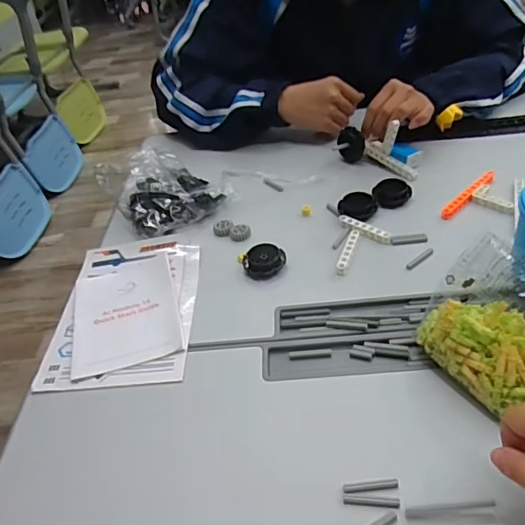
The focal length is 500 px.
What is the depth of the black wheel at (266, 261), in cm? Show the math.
Edge pixels: (241, 261), (286, 261)
Actual size: about 5.1 cm
Size in the image = 286 - 241 = 45 px
Depth = focal length * actual size / size in the image = 500 * 5.1 / 45 = 56.7 cm
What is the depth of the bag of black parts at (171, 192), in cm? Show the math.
Edge pixels: (131, 227), (230, 188)
Actual size: about 14.4 cm
Size in the image = sqrt((230 - 131)^2 + (227 - 188)^2) = 106 px
Depth = focal length * actual size / size in the image = 500 * 14.4 / 106 = 67.9 cm
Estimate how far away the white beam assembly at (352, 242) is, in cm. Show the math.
Edge pixels: (343, 215), (343, 275)
Actual size: about 6.9 cm
Size in the image = 275 - 215 = 60 px
Depth = focal length * actual size / size in the image = 500 * 6.9 / 60 = 57.5 cm
